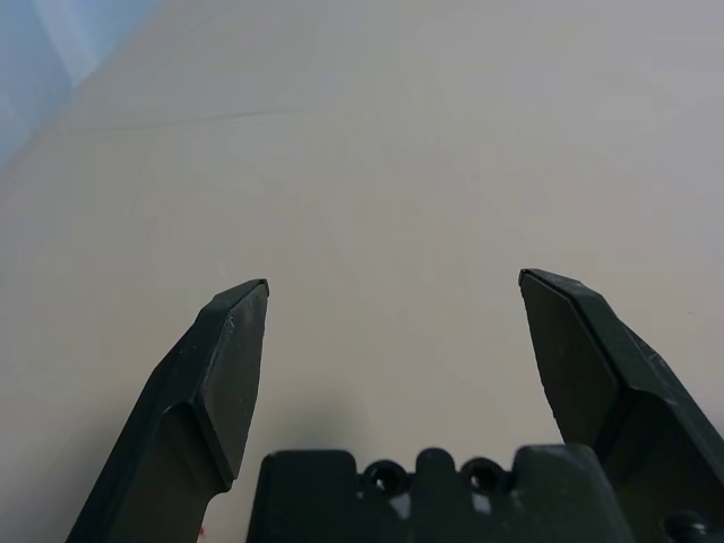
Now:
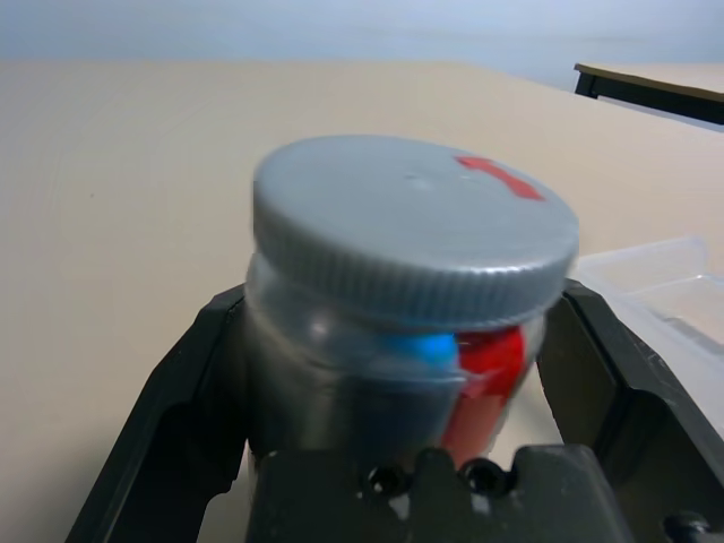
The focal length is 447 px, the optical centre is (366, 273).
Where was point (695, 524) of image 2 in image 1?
on the gripper
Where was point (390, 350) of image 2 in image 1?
out of view
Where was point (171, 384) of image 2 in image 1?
on the gripper
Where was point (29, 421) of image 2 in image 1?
hidden
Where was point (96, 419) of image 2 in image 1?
hidden
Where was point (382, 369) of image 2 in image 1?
out of view
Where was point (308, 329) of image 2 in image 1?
out of view
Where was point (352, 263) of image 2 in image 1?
out of view
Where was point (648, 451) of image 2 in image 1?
on the gripper
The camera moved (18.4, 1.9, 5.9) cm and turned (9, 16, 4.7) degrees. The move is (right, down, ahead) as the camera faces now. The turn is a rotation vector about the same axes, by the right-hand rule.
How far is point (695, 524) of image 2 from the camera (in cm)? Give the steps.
Match in image 1: it moves with the camera, so can't triangulate
Depth by eye: about 6.0 cm
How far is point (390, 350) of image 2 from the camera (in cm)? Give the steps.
Match in image 1: out of view, so can't triangulate
Depth by eye: about 7.6 cm
